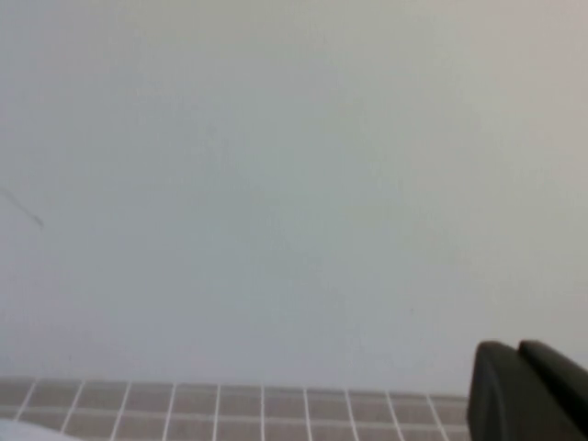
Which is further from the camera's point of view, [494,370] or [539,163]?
[539,163]

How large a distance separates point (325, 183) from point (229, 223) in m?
0.10

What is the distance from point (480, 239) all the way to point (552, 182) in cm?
9.0

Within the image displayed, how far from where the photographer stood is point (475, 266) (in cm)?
59.3

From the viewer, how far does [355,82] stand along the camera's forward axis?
510mm

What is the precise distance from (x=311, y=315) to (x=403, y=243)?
12.6 cm

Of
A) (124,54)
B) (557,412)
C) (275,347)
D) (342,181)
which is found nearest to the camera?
(557,412)

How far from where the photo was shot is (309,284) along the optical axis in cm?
58.4

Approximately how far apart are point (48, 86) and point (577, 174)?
51.4 cm

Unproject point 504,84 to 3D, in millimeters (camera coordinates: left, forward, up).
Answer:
(-205, 524, 135)

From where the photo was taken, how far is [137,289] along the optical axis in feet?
1.87

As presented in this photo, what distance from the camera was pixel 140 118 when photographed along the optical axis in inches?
20.00

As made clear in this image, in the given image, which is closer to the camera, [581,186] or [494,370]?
[494,370]

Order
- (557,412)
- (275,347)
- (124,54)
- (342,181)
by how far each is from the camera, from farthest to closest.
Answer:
(275,347)
(342,181)
(124,54)
(557,412)

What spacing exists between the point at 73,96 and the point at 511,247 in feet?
1.50

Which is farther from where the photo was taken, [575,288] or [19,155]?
[575,288]

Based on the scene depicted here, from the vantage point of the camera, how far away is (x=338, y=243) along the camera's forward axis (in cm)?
56.9

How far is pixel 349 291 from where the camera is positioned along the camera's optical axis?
591mm

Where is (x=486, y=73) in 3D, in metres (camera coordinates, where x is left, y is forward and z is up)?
(-0.186, 0.519, 0.143)

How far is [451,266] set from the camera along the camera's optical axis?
59.0cm

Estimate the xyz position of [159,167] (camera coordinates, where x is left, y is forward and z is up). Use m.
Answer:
(0.120, 0.525, 0.057)

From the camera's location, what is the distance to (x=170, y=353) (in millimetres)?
602

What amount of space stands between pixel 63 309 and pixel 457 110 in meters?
0.44
